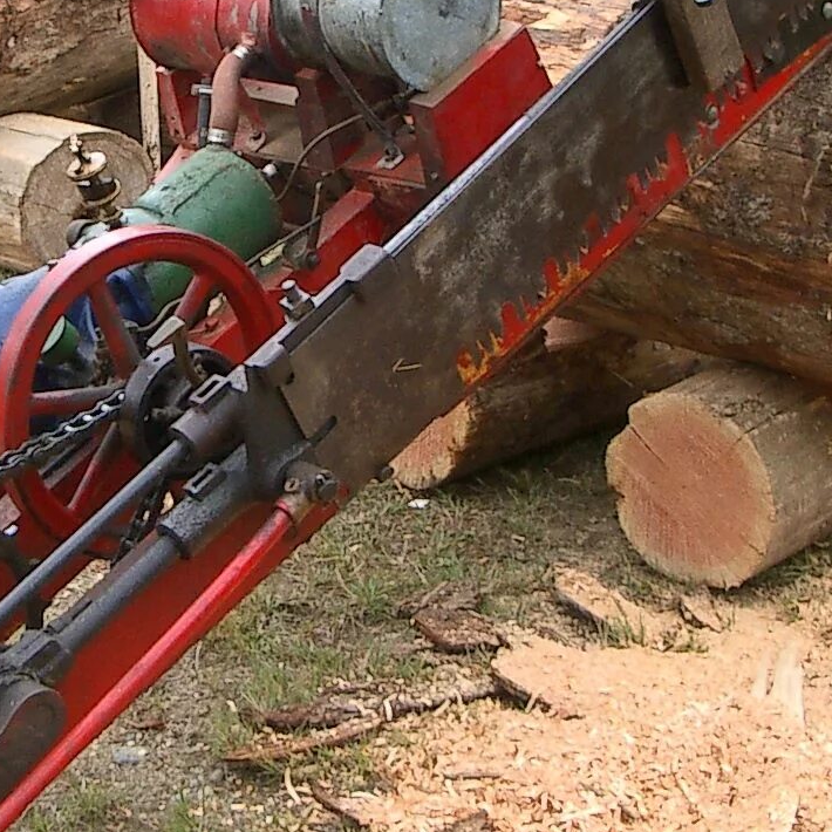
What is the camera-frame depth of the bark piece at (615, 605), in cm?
408.6
